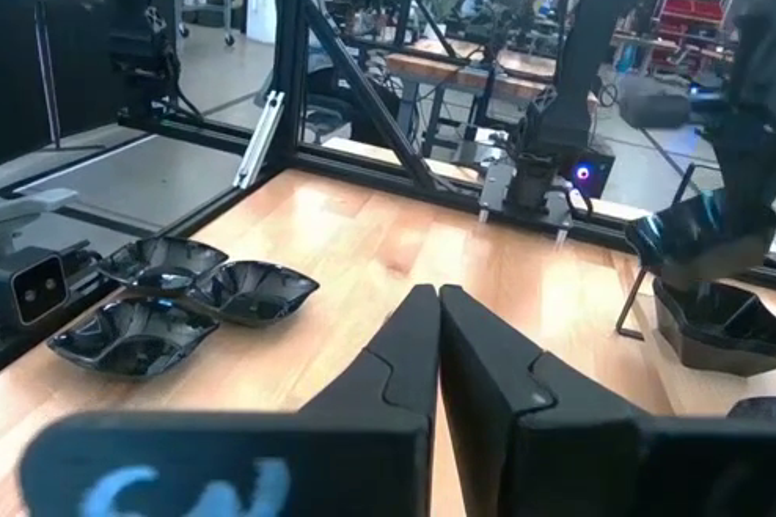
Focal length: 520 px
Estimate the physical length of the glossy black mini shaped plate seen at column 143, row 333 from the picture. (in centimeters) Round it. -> 10 centimeters
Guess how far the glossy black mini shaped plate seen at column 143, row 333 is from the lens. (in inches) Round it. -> 14 inches
